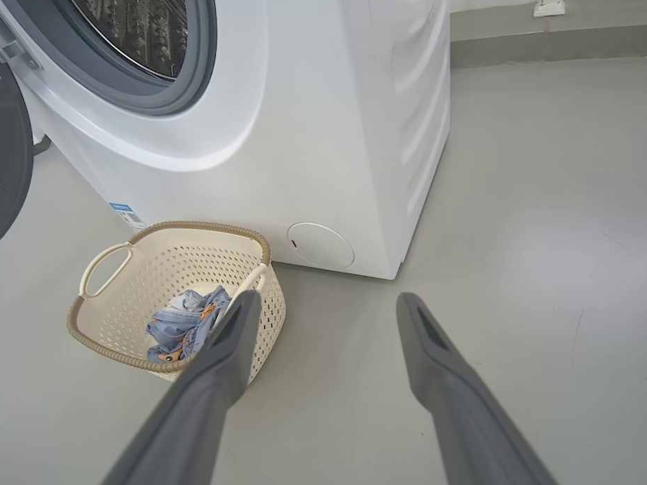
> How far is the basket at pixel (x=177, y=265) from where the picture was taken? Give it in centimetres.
61 cm
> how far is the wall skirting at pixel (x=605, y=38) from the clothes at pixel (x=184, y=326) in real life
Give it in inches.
42 in
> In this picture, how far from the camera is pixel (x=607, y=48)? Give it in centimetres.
78 cm
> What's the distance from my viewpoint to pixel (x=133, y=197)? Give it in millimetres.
614 mm
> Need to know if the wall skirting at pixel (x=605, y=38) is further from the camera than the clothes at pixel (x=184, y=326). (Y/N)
Y
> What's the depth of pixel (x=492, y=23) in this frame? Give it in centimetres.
91 cm
